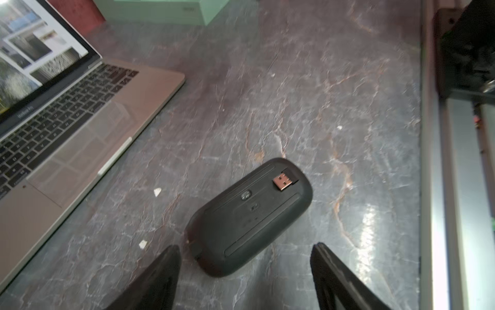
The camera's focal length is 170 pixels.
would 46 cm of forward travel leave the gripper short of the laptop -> no
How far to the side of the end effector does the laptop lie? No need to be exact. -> 27 cm to the left
